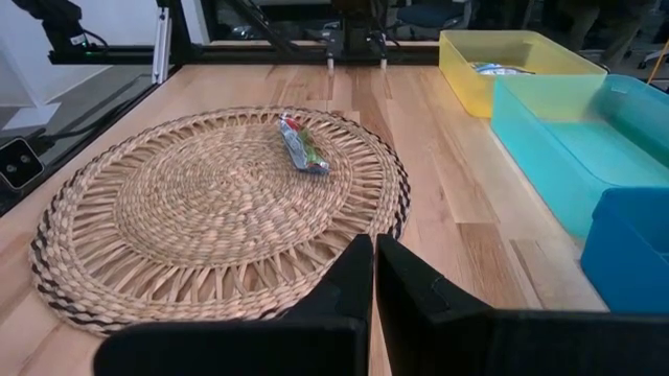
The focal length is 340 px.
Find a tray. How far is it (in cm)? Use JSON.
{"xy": [209, 209], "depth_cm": 33.5}
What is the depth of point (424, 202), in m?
0.35
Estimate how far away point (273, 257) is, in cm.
28.4
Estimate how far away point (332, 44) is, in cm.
69.4
